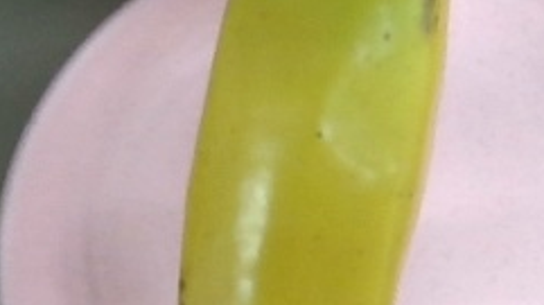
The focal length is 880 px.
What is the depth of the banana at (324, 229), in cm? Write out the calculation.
Real size ≈ 3.4 cm
Opposite edges: (185, 213), (407, 240)
Size in the image = √((407 − 185)² + (240 − 213)²) = 224 px
Depth = focal length × real size ÷ size in the image = 880 × 3.4 ÷ 224 = 13.4 cm
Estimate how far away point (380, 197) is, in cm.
12.7
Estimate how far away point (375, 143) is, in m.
0.126
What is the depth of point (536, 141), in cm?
22.8
